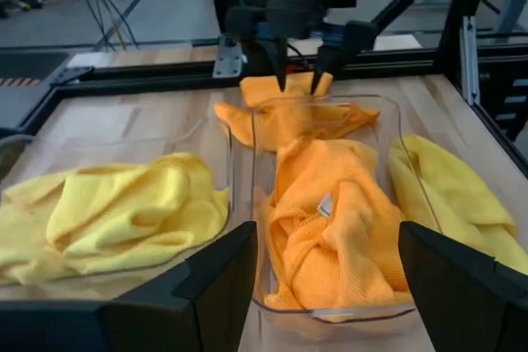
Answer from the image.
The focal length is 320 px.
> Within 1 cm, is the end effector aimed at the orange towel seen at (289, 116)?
no
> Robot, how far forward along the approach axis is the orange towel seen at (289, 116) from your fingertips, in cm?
33.9
